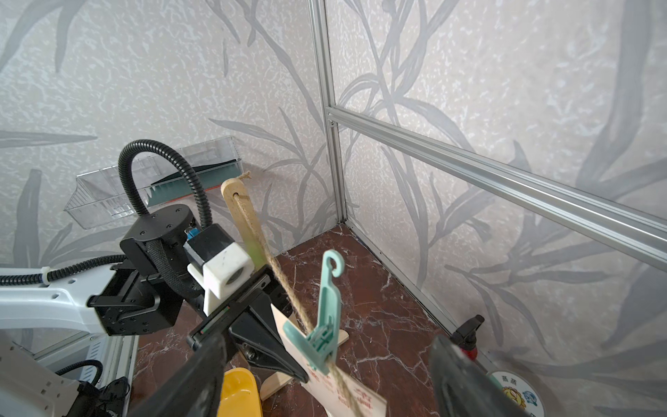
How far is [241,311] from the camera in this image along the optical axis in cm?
22.3

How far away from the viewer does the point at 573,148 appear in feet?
0.904

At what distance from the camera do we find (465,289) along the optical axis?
1.679 ft

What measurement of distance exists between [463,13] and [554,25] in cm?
11.4

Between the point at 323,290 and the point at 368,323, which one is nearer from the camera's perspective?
the point at 323,290

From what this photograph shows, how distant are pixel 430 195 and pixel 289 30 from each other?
0.520 meters

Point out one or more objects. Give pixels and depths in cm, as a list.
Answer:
- teal clothespin (325,317): 14.7 cm

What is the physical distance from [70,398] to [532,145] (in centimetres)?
83.8

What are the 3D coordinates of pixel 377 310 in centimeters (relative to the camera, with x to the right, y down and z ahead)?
(13.7, 24.7, 61.9)

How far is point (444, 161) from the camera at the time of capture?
0.400 m

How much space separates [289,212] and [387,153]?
413mm

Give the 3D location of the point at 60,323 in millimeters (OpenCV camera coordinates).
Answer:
(-297, 118, 262)

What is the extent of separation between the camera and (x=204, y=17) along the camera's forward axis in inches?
20.30

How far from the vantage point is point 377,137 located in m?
0.528

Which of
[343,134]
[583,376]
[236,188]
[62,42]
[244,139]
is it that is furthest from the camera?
[343,134]

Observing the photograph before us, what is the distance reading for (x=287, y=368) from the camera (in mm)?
208

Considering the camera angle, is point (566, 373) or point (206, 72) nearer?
point (566, 373)

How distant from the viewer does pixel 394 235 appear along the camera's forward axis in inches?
27.18
